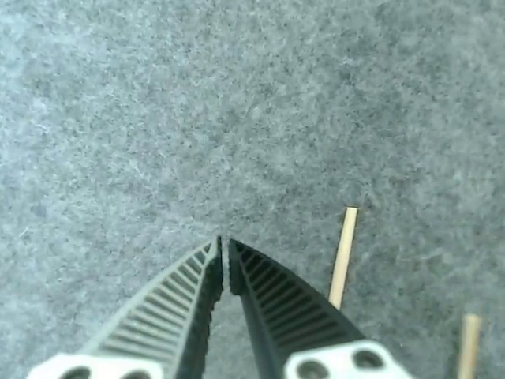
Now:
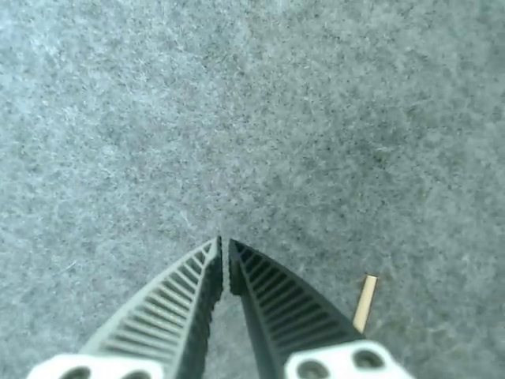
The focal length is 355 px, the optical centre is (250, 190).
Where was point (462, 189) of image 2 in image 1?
[448, 98]
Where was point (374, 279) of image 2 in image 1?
[355, 210]
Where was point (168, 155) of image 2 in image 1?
[103, 100]
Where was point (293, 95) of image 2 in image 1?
[237, 11]
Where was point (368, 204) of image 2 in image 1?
[341, 128]
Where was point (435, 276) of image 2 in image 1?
[424, 200]
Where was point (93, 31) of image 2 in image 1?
out of view
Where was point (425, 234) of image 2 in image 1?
[409, 154]
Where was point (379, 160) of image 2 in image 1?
[349, 76]
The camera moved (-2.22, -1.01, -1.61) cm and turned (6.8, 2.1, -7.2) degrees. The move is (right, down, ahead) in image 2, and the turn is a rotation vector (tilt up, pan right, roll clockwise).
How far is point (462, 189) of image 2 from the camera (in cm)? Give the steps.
In image 1: (448, 98)
Lens distortion: small
Corrected for the turn = (448, 98) rotated by (-6.8, -2.1, 7.2) degrees = (435, 167)
Disparity in x = 435 − 462 = -27 px
Pixels from centre = 435 − 250 = 185 px
Depth = (focal length × move right − pixels from centre × move ahead) ÷ disparity = (355 × (-2.22) − 185 × (-1.61)) ÷ (-27) = (-788.1 − (-297.85)) ÷ (-27) = -490.25 ÷ (-27) = 18.2 cm
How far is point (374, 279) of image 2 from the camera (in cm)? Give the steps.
In image 1: (355, 210)
Lens distortion: small
Corrected for the turn = (355, 210) rotated by (-6.8, -2.1, 7.2) degrees = (337, 265)
Disparity in x = 337 − 374 = -37 px
Pixels from centre = 337 − 250 = 87 px
Depth = (focal length × move right − pixels from centre × move ahead) ÷ disparity = (355 × (-2.22) − 87 × (-1.61)) ÷ (-37) = (-788.1 − (-140.07)) ÷ (-37) = -648.03 ÷ (-37) = 17.5 cm
